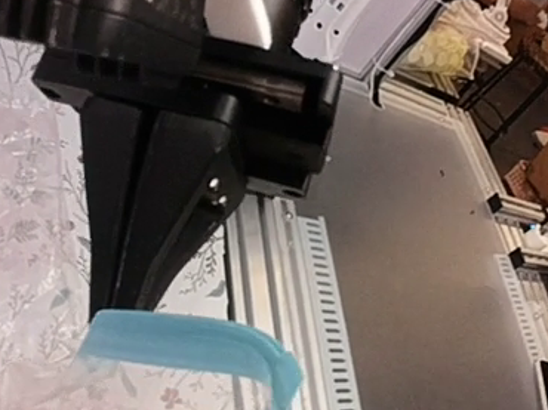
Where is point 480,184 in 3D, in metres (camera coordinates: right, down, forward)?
(0.372, -0.034, 0.858)

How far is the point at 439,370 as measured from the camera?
0.557 m

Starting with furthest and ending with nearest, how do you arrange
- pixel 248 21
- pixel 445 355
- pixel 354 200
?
pixel 354 200 → pixel 445 355 → pixel 248 21

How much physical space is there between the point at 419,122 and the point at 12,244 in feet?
2.308

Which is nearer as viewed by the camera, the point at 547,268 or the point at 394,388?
the point at 394,388

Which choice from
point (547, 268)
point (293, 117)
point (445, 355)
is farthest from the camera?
point (547, 268)

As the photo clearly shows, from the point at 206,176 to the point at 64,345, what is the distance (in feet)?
1.000

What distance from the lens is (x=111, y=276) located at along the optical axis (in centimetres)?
14.6

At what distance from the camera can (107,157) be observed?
5.63 inches

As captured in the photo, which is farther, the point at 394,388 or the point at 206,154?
the point at 394,388

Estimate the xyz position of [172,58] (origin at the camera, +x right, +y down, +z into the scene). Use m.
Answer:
(-0.022, -0.032, 0.104)

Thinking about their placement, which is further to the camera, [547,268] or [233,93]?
[547,268]

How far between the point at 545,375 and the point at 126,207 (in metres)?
0.705

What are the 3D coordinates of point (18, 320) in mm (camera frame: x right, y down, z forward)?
(-206, 96, 367)

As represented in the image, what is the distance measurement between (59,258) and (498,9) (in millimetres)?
1101

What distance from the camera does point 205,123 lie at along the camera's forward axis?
13.9 cm

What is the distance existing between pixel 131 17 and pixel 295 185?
4.65 inches

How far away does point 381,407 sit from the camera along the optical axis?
48.9cm

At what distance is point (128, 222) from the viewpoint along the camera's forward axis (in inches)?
5.72

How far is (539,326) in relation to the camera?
0.707 metres

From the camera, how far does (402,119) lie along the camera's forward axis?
84.3cm

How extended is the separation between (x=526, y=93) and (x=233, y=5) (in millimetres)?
3274

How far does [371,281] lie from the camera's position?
23.04 inches
